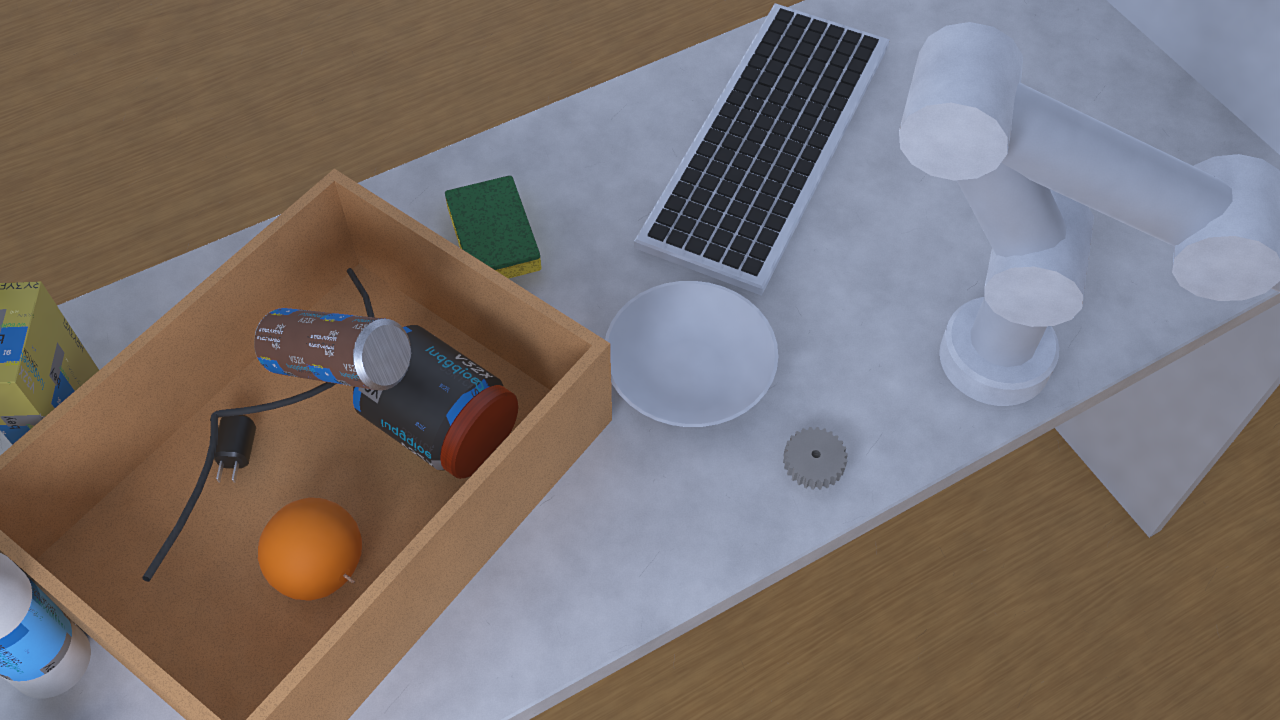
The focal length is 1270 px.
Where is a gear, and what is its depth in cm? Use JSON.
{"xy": [815, 458], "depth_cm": 106.7}
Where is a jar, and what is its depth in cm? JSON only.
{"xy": [442, 407], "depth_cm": 98.0}
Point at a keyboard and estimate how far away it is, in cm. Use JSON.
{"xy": [763, 149], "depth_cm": 124.9}
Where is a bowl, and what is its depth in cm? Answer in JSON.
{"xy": [691, 353], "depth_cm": 113.5}
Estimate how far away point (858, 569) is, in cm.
172.7
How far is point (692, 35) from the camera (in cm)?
228.4
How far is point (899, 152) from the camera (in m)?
1.271
